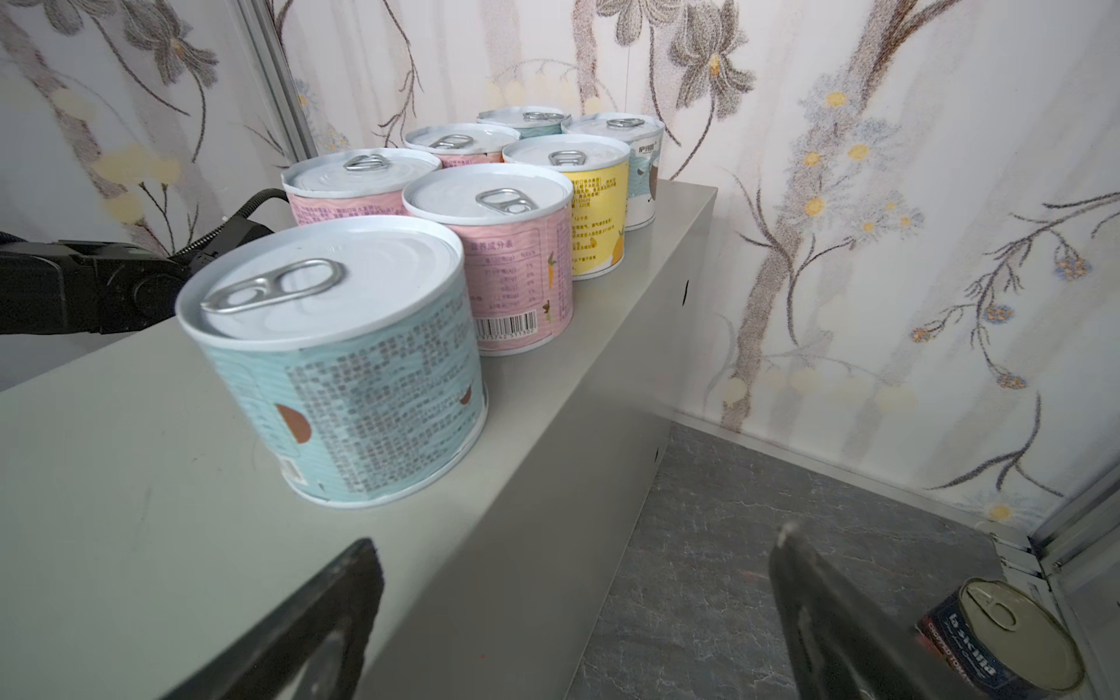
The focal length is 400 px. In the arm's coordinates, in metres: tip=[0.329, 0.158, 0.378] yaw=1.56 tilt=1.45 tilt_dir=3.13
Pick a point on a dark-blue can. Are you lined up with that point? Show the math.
Dark-blue can: pixel (1007, 642)
Spot straight below the gripper: (571, 605)
Gap right in the image ≈ 0.337 m
Gap up in the image ≈ 0.077 m (measured parallel to the ground, though from here the point appears below the landing spot)
Image right, in the arm's axes = (cos(yaw), sin(yaw)) = (cos(1.56), sin(1.56)) = (0.011, 1.000)
Image up, in the arm's axes = (-sin(yaw), cos(yaw)) = (-1.000, 0.011)
Move = gap right × image right + gap up × image up = 0.337 × (0.011, 1.000) + 0.077 × (-1.000, 0.011) = (-0.073, 0.338) m
New position = tip + move = (0.329, 0.158) + (-0.073, 0.338) = (0.256, 0.496) m
Length of the move = √((-0.073)² + 0.338²) = 0.346 m
Lined up (within 0.02 m)? 0.346 ≥ 0.02, so no
